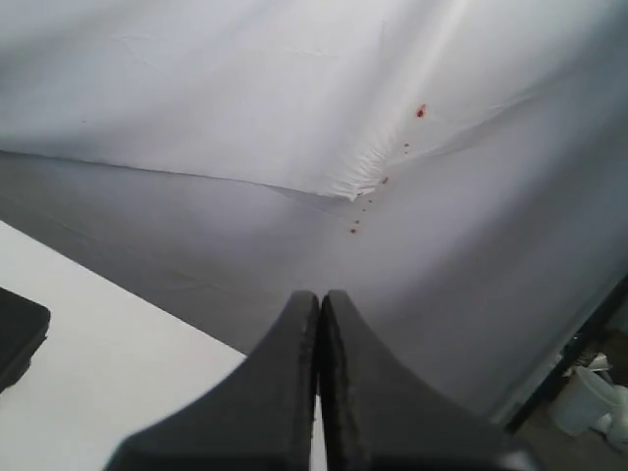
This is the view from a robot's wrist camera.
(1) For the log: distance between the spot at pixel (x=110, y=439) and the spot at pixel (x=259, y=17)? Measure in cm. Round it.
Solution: 67
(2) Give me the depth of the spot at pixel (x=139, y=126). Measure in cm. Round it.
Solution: 92
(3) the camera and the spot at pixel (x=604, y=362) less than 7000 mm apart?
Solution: yes
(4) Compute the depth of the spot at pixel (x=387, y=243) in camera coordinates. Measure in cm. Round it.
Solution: 97
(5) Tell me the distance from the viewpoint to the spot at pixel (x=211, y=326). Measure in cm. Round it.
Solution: 107
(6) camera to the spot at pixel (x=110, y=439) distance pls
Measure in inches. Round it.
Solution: 20
